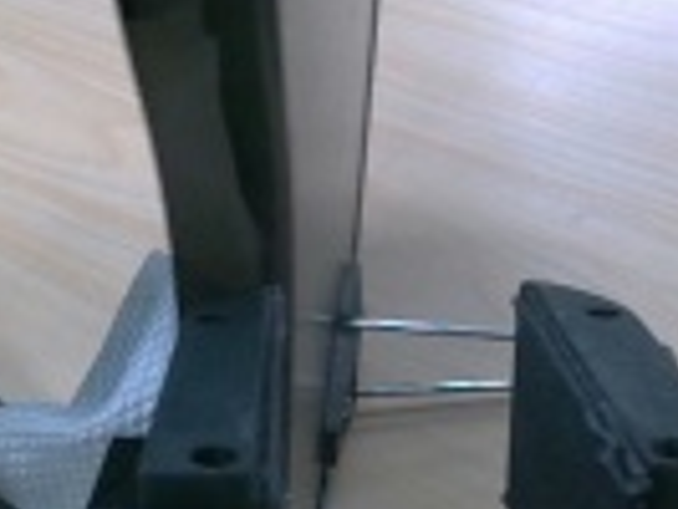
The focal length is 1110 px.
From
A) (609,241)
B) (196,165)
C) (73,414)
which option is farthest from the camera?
(609,241)

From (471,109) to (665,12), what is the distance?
7.6 cm

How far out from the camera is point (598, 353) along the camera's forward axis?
89 mm

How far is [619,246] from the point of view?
28.3cm

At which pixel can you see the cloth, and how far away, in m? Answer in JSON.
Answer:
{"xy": [68, 430], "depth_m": 0.224}

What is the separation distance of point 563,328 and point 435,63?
0.273 metres

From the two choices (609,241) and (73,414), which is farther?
(609,241)

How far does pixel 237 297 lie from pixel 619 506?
0.145 feet

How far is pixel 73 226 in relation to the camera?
1.061ft

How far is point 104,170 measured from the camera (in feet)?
1.122

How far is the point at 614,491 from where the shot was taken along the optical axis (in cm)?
7.7

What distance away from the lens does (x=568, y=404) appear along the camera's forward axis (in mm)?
87

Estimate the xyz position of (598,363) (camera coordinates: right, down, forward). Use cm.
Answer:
(2.0, 0.9, 8.7)

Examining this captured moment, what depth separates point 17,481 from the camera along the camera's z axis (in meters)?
0.220

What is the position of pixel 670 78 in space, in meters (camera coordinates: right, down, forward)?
(0.098, -0.052, 0.333)

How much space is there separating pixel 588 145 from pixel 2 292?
0.169 m

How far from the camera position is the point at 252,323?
98mm
